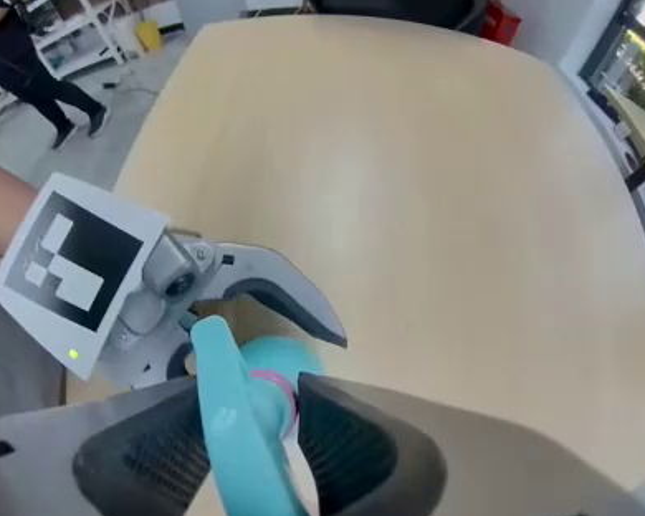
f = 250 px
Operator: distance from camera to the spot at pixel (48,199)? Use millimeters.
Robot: 79 millimeters
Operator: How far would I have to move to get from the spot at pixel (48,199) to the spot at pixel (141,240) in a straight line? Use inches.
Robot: 2.3 inches
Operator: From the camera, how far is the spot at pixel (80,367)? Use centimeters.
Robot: 8.3 centimeters
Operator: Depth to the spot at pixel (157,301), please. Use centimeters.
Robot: 12.5 centimeters
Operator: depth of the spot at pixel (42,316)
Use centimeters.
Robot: 7.4 centimeters
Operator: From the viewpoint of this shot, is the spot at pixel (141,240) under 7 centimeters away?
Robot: No
